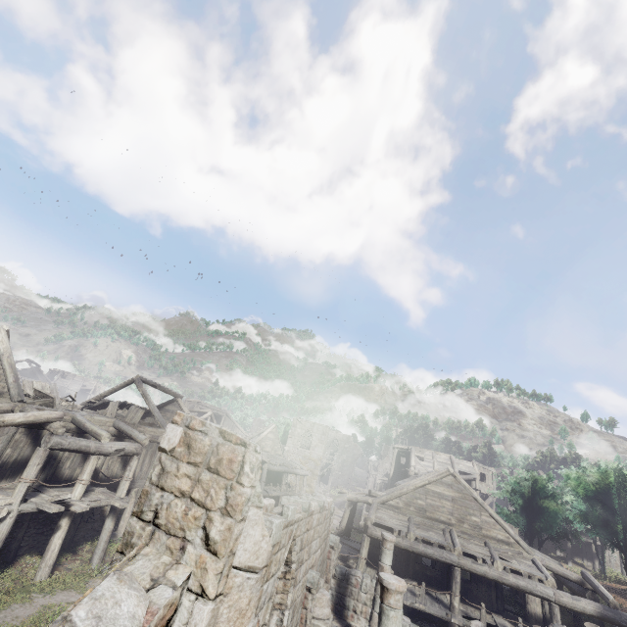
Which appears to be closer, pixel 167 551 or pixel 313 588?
pixel 167 551

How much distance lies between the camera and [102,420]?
16.1 metres

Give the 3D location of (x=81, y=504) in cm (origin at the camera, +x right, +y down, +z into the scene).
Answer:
(-927, 762, 1254)

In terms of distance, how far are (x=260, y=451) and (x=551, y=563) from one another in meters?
21.8

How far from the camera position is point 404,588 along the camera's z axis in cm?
673

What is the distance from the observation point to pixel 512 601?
18.2 metres

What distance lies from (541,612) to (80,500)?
2247 cm

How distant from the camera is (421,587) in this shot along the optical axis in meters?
15.5

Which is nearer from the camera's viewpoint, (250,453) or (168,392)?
(250,453)

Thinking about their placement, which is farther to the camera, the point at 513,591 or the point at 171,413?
the point at 171,413

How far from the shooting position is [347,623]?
13.5m

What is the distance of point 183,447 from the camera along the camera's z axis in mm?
3924

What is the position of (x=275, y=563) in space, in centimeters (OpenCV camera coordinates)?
(-77, 513, 642)

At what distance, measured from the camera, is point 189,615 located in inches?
125

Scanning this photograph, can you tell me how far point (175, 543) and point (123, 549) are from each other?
25.1 inches

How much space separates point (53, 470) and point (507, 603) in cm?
2561

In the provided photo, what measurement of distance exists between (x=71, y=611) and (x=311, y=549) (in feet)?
30.4

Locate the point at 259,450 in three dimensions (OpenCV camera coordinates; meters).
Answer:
(-0.65, 1.65, 3.78)

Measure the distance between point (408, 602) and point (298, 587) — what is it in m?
9.78

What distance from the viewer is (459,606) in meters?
16.0

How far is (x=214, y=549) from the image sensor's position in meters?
3.38

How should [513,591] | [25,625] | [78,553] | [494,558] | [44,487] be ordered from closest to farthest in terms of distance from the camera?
[25,625] → [44,487] → [78,553] → [494,558] → [513,591]

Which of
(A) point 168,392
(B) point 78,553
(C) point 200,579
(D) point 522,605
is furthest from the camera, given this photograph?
(A) point 168,392
